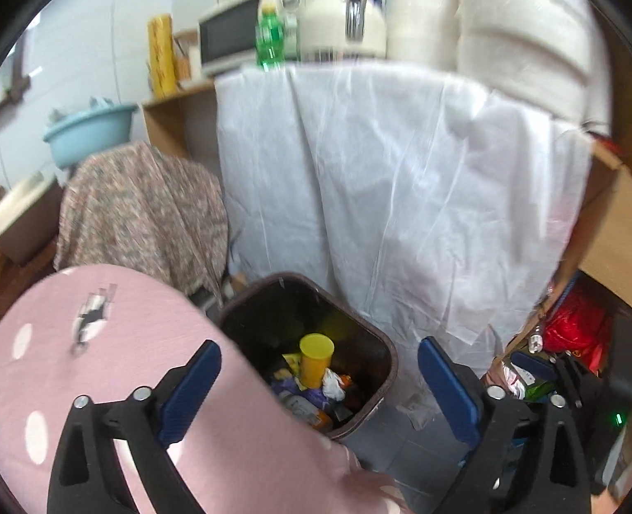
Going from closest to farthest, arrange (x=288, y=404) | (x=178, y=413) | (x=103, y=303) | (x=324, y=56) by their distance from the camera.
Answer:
(x=178, y=413) < (x=103, y=303) < (x=324, y=56) < (x=288, y=404)

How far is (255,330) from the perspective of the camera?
0.492m

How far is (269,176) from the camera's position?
495mm

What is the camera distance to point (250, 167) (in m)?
0.504

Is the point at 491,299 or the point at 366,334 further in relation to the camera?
the point at 366,334

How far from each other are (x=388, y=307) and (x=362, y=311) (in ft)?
0.220

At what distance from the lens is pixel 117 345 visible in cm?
19.1

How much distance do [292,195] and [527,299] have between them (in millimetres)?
472

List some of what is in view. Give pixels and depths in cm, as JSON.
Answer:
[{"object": "crumpled white tissue", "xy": [332, 385], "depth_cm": 47.9}, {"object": "small bottle", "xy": [308, 409], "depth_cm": 45.1}, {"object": "dark brown trash bin", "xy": [388, 366], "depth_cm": 35.4}, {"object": "yellow can", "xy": [315, 360], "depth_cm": 46.5}, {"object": "white sheet", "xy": [381, 199], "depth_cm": 36.7}]

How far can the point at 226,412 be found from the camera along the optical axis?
156 mm

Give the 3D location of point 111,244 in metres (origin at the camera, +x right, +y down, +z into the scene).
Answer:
(-0.563, -0.043, 0.526)

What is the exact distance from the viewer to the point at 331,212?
1.468 feet

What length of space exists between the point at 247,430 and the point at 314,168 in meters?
0.426

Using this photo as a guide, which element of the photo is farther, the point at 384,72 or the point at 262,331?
the point at 262,331

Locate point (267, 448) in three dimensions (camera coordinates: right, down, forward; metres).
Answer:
(-0.034, 0.132, 0.137)

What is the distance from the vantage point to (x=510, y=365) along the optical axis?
1.532ft

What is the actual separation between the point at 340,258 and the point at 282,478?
396 millimetres

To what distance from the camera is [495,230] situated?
28.1 cm
